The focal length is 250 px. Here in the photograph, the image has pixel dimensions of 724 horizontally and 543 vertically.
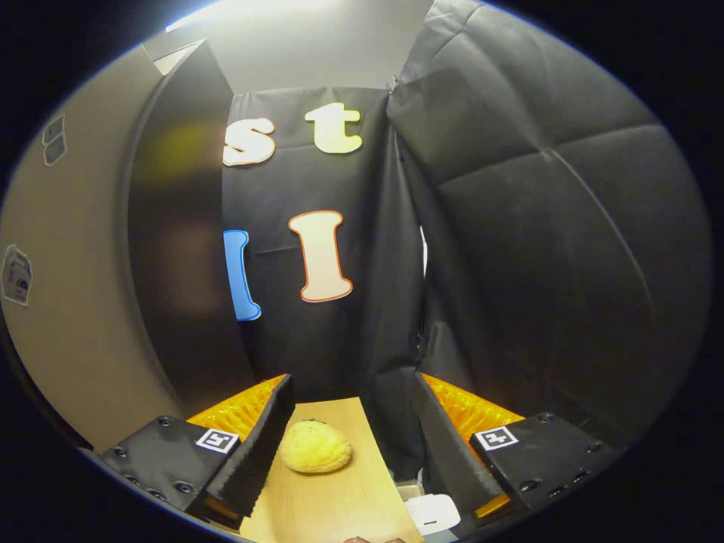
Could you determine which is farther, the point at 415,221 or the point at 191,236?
the point at 415,221

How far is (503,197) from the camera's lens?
0.318 meters

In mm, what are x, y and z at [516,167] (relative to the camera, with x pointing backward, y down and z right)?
(-270, -174, 226)

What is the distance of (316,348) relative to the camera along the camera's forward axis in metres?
0.776

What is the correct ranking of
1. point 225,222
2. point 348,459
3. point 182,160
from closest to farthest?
1. point 182,160
2. point 348,459
3. point 225,222

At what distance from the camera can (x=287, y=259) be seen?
2.377 ft

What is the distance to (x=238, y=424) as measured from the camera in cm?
7.7

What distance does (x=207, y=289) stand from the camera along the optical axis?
14.93 inches

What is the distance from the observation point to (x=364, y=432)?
55.0cm

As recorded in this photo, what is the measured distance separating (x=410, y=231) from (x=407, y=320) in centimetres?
33.6

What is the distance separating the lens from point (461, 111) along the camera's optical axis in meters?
0.345

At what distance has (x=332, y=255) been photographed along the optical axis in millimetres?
760

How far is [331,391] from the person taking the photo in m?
0.807

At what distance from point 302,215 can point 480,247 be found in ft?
1.753

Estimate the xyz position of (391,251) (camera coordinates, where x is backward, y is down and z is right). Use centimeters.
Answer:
(-79.1, -7.5, 9.7)

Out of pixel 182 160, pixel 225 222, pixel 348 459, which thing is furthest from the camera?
pixel 225 222

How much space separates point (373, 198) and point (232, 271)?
527mm

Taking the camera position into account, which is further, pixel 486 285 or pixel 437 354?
pixel 437 354

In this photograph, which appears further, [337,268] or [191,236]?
[337,268]

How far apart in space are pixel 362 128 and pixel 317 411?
1.147 m

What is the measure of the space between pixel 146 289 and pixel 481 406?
0.331 m

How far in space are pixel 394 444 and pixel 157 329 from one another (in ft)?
3.346

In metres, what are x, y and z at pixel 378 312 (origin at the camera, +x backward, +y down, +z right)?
(-0.814, 0.160, 0.056)
